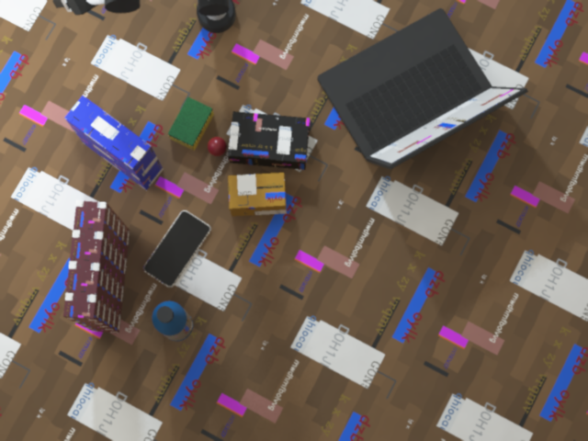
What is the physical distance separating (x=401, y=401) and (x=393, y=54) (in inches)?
28.21

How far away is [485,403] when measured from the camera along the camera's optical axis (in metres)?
2.204

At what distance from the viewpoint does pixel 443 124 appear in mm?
2208

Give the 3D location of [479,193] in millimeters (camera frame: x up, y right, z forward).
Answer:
(56, 380, 2286)

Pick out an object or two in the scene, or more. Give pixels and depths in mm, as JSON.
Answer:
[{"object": "box", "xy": [256, 194], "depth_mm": 2212}]

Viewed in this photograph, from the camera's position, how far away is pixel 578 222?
2.272m

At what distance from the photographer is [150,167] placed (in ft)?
7.247

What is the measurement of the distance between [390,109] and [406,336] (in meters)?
0.470

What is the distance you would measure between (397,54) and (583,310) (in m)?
0.649

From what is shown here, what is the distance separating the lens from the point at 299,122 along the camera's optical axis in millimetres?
2255

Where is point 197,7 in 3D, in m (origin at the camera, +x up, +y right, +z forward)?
(0.446, -0.203, 2.336)

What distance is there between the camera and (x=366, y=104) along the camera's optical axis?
2.313 metres

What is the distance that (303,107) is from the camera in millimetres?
2325

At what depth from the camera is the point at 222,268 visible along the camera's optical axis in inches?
89.03

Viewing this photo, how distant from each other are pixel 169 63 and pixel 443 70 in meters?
0.575
